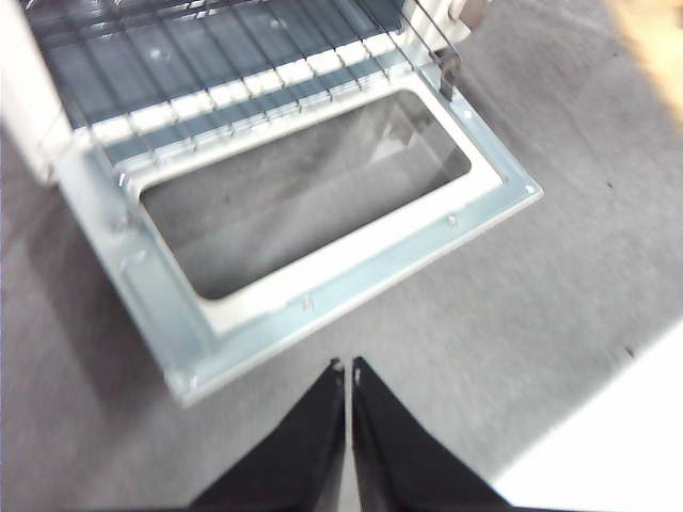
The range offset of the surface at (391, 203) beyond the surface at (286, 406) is 84 mm.
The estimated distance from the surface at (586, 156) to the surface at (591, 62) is 134 mm.
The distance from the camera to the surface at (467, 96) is 456 mm.
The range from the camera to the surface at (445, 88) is 391 mm.
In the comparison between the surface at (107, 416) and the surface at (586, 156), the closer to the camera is the surface at (107, 416).
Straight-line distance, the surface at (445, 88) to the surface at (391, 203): 103 mm.
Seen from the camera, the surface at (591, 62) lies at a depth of 522 mm.
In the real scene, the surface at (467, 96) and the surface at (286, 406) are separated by 325 mm, point to point.
